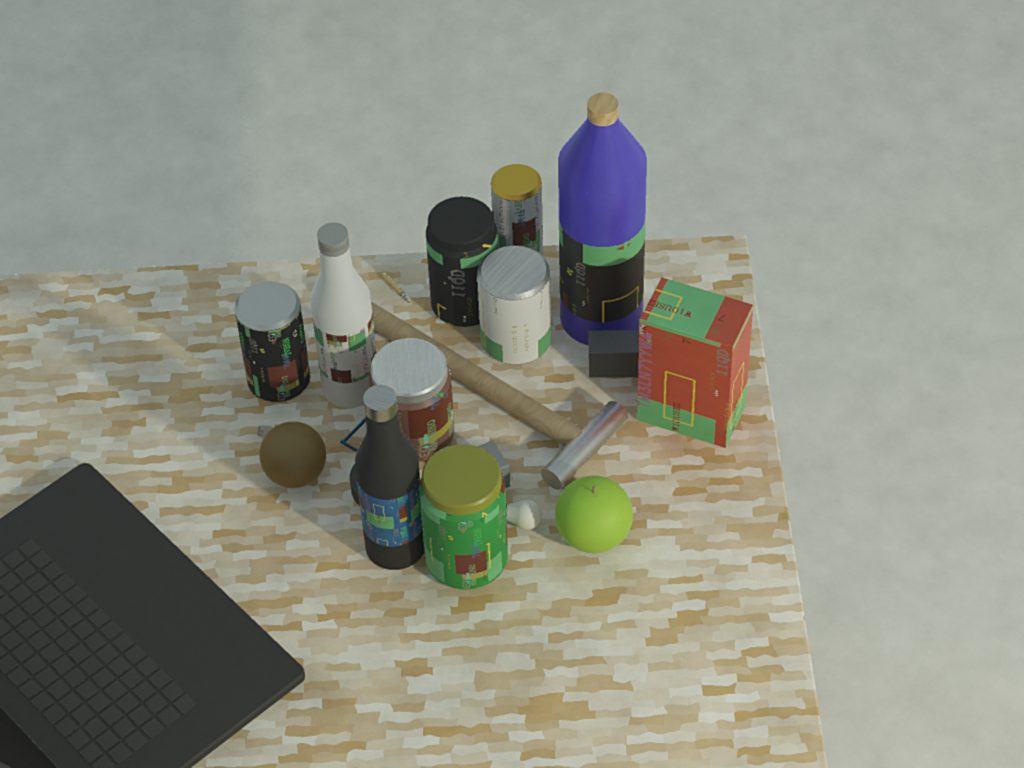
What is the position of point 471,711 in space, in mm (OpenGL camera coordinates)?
(-38, -306, -2260)

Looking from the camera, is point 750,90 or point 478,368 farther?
point 750,90

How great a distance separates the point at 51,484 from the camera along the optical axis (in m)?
2.426

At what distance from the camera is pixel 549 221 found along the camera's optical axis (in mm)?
3516

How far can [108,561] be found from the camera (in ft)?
7.756

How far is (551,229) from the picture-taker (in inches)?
138.03

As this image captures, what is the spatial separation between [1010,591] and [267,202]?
1.220 m

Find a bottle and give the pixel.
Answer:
(341, 321)

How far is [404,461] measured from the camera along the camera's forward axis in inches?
88.68

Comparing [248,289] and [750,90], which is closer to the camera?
[248,289]

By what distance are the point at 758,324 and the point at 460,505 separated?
1.543ft

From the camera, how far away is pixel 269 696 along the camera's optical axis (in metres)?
2.261

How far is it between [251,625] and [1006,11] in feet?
6.428

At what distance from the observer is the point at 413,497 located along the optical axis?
90.21 inches

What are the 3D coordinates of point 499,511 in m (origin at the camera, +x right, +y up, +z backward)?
(-0.012, -0.120, -2.275)

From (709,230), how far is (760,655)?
1.298 meters

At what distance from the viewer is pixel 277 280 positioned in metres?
2.608

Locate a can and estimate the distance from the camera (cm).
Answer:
(518,206), 250.2 cm

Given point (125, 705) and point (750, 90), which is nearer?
point (125, 705)
